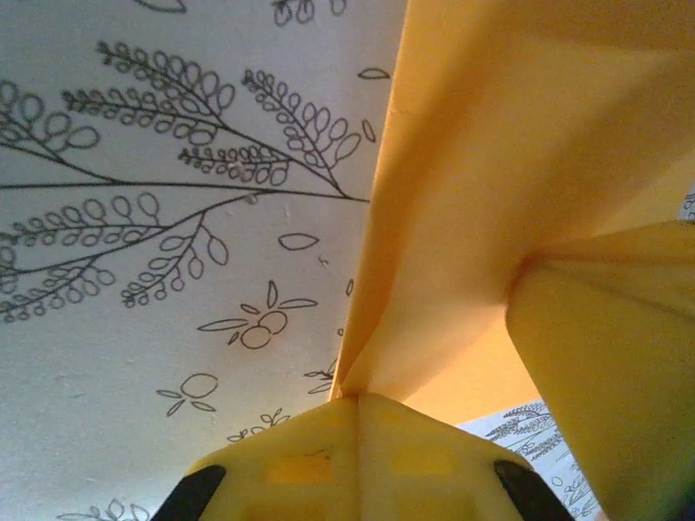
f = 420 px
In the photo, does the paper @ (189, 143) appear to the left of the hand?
yep
